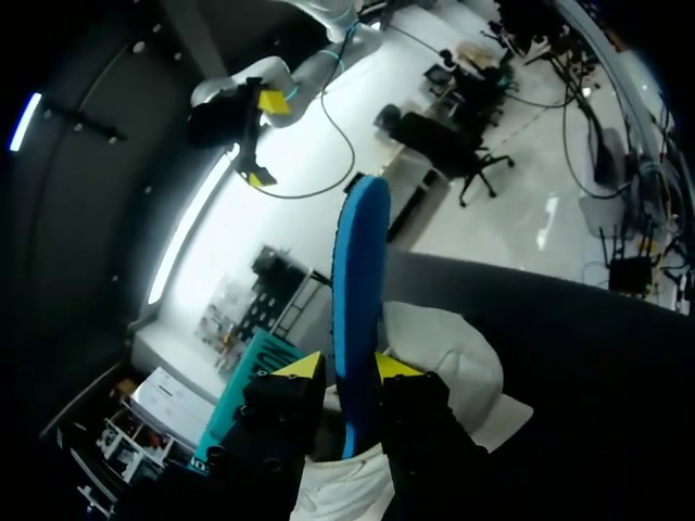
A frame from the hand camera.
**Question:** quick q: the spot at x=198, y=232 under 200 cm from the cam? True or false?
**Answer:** false

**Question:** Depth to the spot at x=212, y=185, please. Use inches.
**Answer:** 97.6 in

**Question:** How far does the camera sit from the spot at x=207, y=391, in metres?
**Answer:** 2.506 m

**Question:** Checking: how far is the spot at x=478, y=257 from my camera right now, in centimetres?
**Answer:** 137.3 cm

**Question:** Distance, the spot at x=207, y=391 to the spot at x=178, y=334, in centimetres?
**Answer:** 111.7 cm

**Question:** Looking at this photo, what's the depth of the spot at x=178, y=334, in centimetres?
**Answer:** 292.7 cm

